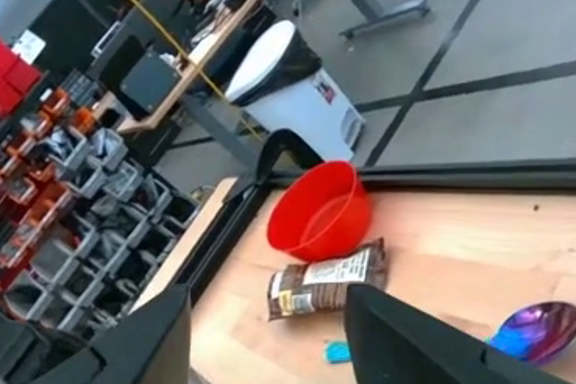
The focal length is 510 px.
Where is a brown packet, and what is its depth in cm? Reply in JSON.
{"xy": [306, 289], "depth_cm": 47.6}
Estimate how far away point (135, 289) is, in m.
2.273
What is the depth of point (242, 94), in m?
2.134
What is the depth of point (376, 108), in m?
2.458
